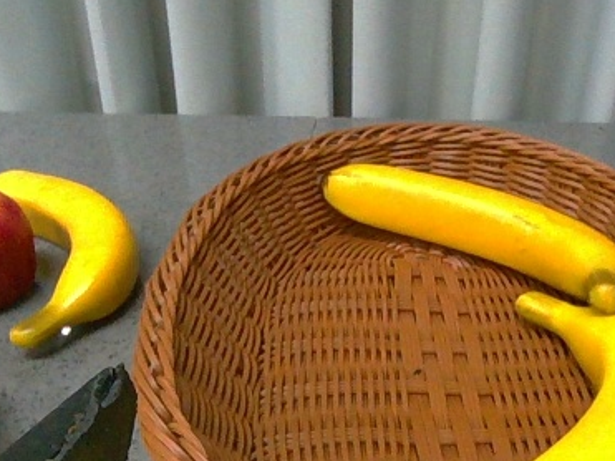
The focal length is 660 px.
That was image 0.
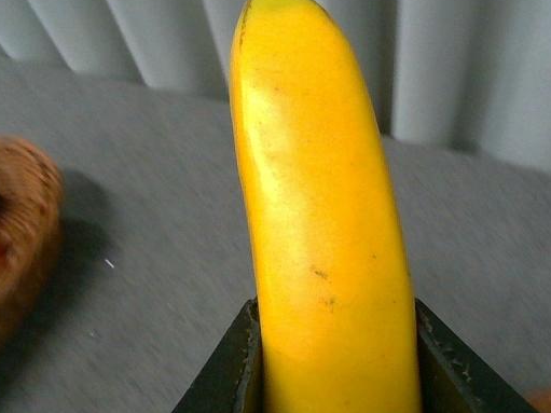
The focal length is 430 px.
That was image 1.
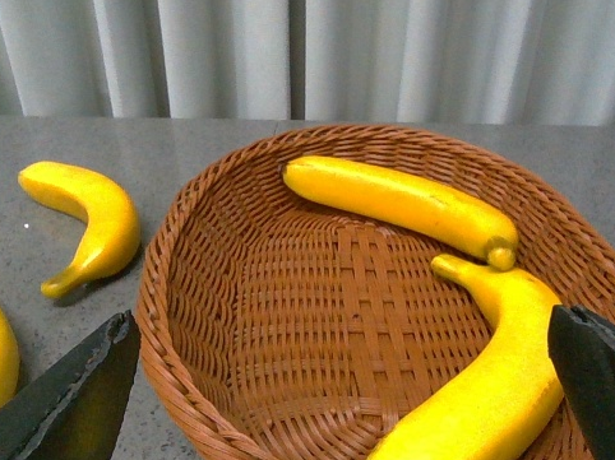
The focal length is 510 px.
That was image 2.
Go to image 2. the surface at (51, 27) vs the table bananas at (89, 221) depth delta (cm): 22.4
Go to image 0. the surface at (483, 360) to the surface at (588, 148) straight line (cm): 32.8
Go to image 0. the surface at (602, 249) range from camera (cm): 31.7
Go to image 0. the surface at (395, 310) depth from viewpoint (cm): 34.9
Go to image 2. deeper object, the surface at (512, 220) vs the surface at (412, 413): surface at (512, 220)
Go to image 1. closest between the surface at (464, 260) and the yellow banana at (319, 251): yellow banana at (319, 251)
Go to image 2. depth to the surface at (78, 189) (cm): 40.0
